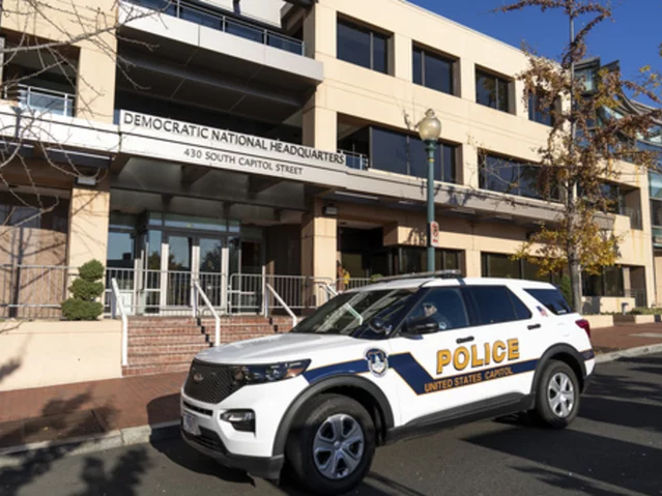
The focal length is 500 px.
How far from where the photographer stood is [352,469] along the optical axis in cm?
415

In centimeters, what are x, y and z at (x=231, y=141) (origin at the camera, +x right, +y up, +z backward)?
(-236, 252, -1185)

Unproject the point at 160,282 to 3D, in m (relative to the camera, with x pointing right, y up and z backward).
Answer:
(-4.39, -0.88, -12.82)

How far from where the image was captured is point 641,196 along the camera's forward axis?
25.9 m

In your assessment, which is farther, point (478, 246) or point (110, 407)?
point (478, 246)

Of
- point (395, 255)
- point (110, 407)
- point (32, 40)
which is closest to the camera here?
point (110, 407)

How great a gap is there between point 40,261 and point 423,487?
447 inches

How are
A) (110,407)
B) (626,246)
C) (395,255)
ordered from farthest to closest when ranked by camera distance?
1. (626,246)
2. (395,255)
3. (110,407)

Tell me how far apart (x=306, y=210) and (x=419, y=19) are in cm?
793

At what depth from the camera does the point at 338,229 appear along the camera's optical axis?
16.7m

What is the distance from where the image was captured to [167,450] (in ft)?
17.9

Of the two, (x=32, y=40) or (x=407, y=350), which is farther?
(x=32, y=40)

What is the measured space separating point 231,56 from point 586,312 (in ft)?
61.3

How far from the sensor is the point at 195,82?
13416 mm

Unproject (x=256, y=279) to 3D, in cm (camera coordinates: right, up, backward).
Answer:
(-207, -86, -1388)

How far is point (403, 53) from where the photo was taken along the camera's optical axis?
53.5ft

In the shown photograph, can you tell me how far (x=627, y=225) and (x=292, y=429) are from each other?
25.3 meters

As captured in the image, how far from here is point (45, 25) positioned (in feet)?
36.0

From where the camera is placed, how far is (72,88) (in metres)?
12.6

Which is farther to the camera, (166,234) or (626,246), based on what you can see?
(626,246)

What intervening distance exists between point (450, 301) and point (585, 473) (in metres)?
1.92

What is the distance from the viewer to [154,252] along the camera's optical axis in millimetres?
13615

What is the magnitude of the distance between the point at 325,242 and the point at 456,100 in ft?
23.9
